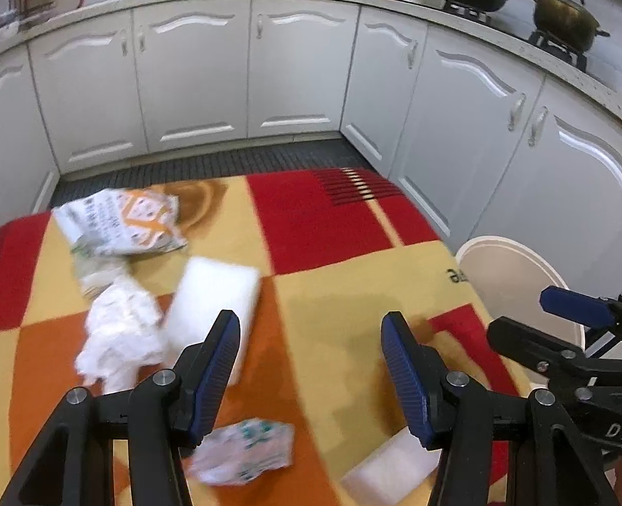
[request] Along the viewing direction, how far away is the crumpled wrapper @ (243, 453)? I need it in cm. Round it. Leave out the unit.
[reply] 13
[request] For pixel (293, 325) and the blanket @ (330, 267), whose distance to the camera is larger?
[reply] blanket @ (330, 267)
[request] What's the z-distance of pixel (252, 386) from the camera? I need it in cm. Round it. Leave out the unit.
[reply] 20
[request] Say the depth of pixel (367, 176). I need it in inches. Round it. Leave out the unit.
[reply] 16
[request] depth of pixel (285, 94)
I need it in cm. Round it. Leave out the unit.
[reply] 124
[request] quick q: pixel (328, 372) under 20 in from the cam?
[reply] Yes
